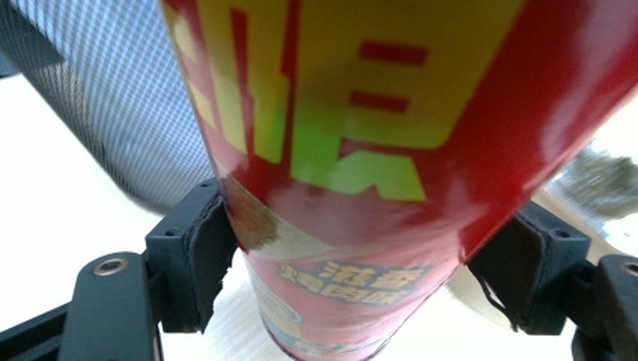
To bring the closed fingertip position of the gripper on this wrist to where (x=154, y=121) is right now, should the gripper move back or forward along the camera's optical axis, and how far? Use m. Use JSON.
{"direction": "forward", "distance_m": 0.071}

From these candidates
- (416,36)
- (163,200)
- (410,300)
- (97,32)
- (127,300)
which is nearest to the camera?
(416,36)

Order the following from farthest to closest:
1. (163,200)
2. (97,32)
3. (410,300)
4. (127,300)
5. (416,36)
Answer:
1. (163,200)
2. (97,32)
3. (410,300)
4. (127,300)
5. (416,36)

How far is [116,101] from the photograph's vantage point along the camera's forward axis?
175 millimetres

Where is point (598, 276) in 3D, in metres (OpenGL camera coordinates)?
(0.055, -0.019, -0.064)

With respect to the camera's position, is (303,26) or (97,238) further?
(97,238)

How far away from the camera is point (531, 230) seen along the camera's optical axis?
0.07 m

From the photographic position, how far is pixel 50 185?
11.39 inches

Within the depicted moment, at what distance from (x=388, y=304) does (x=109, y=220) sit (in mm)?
272

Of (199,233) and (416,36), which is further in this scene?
(199,233)

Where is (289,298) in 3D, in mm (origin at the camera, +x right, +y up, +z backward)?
(-7, -29, -79)

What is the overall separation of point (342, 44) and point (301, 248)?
1.54 inches

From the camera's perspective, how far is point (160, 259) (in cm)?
6.9

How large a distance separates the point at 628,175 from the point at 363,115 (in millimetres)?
209

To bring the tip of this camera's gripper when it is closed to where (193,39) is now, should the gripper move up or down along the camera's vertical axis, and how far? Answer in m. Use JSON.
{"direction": "up", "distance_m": 0.024}

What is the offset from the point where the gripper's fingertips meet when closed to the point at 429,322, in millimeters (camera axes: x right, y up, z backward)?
(68, -94, -115)

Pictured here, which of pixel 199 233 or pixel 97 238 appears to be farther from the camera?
pixel 97 238

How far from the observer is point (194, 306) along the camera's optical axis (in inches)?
2.83

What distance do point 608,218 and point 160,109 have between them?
0.24 metres

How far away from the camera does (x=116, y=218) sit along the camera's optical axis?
270mm

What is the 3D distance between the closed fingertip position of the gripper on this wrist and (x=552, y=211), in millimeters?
121

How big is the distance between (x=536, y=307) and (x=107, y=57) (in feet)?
0.63

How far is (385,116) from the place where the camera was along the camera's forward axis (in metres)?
0.04

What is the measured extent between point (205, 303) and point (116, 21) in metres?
0.13

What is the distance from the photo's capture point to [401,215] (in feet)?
0.16

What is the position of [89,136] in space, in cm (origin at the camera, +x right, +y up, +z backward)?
(-14.5, 2.8, -20.5)

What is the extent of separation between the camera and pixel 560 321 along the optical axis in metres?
0.07
